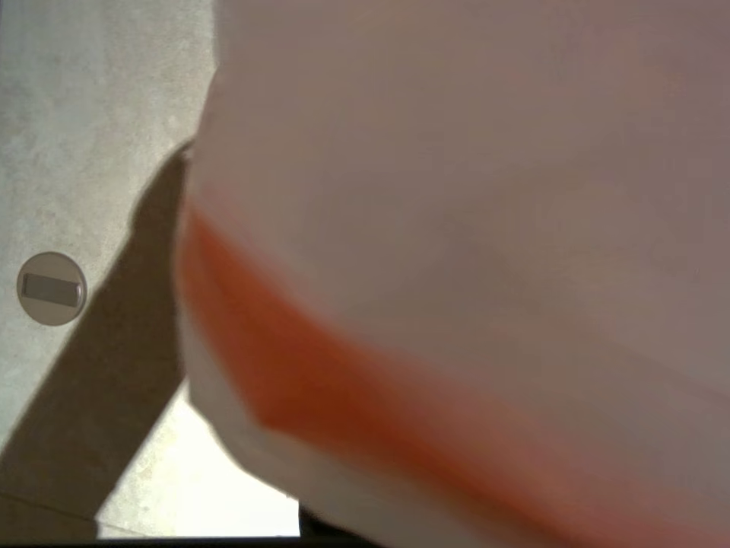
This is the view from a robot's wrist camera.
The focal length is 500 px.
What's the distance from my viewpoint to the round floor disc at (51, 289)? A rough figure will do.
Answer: 386 millimetres.
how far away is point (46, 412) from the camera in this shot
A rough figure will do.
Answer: 393 millimetres.
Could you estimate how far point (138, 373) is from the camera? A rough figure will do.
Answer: 386 millimetres.
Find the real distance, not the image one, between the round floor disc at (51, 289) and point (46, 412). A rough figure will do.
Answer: 101 millimetres.
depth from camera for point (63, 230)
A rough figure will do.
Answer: 384 millimetres.
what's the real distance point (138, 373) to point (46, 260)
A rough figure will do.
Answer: 116 millimetres.
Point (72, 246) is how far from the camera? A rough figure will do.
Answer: 384 millimetres.
